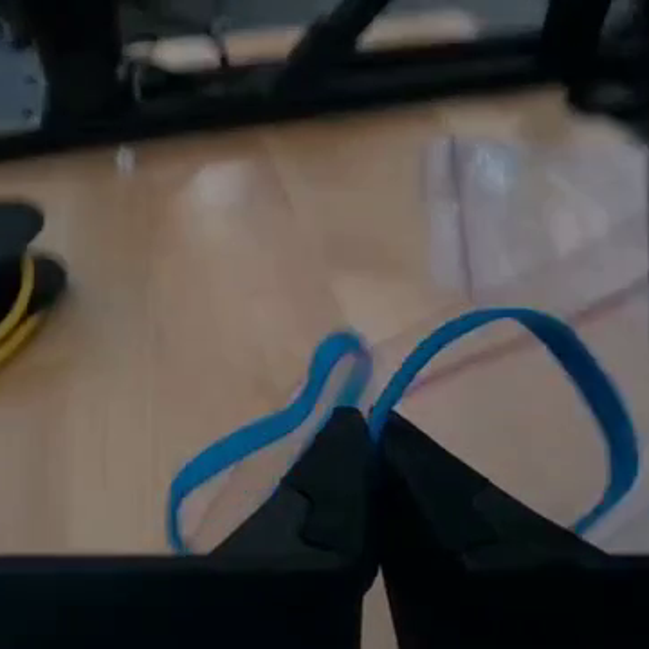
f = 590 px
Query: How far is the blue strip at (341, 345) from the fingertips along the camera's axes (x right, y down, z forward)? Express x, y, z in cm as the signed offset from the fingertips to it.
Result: [0.0, -1.2, 15.9]
